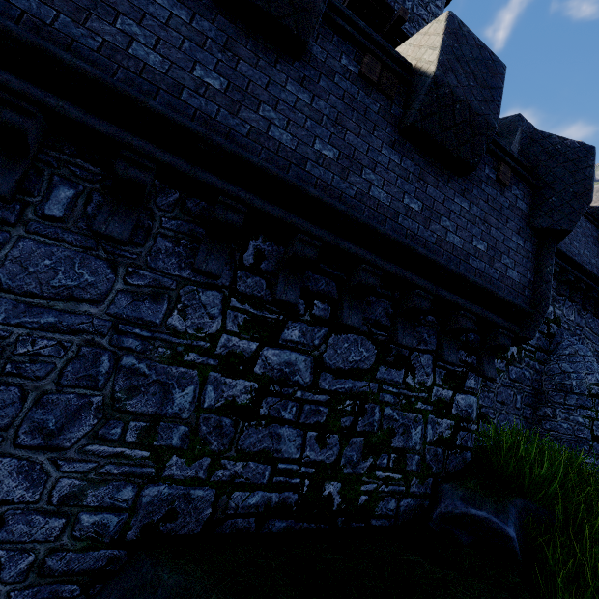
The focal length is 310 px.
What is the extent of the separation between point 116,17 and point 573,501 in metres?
8.07

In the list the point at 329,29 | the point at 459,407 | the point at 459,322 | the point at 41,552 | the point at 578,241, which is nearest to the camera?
the point at 41,552

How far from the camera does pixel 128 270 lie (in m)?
3.23

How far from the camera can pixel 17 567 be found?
269 centimetres

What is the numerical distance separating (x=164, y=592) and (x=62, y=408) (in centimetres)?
183

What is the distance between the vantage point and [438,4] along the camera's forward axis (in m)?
13.0

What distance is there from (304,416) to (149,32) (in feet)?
14.9

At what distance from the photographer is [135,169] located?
300cm

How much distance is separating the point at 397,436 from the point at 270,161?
4.17 m

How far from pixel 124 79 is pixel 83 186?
110 cm

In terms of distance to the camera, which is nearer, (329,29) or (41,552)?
(41,552)

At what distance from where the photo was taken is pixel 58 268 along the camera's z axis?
296 cm

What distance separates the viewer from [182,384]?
3.38 metres

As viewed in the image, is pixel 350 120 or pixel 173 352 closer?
pixel 173 352

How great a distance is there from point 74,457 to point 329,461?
286 centimetres

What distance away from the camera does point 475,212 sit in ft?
16.6

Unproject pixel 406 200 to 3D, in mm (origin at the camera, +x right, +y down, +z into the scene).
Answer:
(1510, -1404, 4386)

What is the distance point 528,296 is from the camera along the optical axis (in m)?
5.51

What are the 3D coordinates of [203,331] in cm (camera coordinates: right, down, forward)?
(-110, 37, 351)

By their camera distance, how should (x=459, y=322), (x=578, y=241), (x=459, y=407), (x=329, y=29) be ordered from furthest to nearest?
(x=578, y=241)
(x=459, y=407)
(x=459, y=322)
(x=329, y=29)

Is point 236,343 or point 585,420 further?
point 585,420

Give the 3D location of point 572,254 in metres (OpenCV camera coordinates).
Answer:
(10.30, -1.69, 11.77)

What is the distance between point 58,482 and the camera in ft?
9.37
